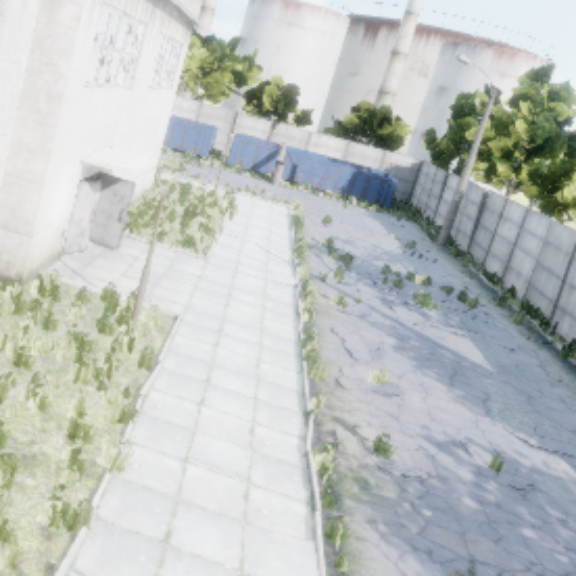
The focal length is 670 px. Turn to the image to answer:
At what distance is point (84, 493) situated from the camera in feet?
30.5

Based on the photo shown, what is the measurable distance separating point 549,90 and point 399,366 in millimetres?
29955

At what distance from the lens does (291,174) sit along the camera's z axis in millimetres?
48111

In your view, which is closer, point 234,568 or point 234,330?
point 234,568

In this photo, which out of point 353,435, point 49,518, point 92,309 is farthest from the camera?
point 92,309

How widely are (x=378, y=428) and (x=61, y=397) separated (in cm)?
650

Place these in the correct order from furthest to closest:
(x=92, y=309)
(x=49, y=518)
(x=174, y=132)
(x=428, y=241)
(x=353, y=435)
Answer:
(x=174, y=132) > (x=428, y=241) > (x=92, y=309) > (x=353, y=435) > (x=49, y=518)

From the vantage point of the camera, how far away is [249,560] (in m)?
9.34

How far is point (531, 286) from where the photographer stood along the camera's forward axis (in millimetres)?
30700

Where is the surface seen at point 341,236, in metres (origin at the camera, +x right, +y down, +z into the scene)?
(2.33, -2.71, 34.02)

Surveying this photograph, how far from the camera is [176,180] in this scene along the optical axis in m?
34.0

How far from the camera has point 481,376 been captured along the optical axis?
1993 cm

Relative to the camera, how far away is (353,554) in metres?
10.4

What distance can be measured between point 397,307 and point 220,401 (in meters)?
12.1

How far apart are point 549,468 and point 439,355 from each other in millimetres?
5306

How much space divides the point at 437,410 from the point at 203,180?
2526 cm

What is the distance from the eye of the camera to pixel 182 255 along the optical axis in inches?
870

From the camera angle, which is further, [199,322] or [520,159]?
[520,159]

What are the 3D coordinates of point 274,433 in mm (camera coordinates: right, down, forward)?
(-378, 2548, 12860)

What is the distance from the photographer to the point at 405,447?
46.5 feet

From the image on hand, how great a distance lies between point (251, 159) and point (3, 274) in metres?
34.2

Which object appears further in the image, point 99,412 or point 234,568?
point 99,412

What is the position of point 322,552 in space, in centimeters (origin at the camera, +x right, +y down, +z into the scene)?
(33, 347, 990)
